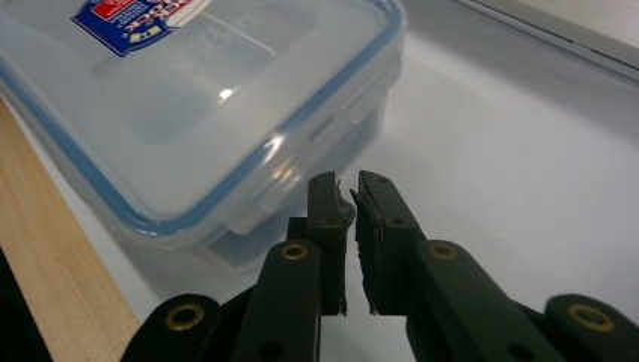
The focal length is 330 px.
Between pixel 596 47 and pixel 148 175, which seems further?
pixel 596 47

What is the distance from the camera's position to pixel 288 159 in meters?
0.108

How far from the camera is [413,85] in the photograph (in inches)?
7.50

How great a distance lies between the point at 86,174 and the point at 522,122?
0.642ft

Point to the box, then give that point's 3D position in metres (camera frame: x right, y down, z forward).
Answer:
(187,97), at (-0.046, -0.029, 0.114)

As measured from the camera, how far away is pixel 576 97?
0.174 metres

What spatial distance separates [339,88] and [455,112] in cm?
9.7

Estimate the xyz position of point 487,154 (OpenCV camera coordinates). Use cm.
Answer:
(8.5, -1.3, 16.5)

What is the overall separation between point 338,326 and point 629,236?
0.428 ft

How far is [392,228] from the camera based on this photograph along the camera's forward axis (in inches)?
3.01

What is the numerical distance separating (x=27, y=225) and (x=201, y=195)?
0.147m

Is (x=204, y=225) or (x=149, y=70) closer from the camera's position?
(x=204, y=225)

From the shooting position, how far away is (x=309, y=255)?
0.230 ft

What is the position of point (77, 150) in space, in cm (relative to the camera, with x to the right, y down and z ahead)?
(-8.1, -1.0, 10.9)

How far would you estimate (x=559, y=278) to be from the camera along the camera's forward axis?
0.136m

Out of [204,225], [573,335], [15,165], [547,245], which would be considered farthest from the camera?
[15,165]

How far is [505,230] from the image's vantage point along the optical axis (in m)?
0.147

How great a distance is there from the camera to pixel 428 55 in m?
0.199
